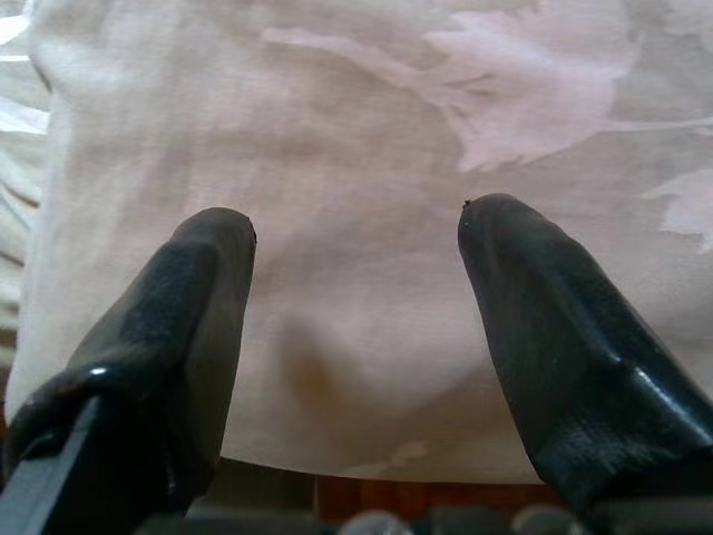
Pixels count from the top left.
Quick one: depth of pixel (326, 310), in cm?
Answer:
13.8 cm
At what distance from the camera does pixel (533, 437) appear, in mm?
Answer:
71 mm
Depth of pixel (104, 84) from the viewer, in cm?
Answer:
13.1 cm
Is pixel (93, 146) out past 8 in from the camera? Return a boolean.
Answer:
false
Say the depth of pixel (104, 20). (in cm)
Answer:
13.2 cm
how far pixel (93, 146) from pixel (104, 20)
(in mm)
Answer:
37 mm
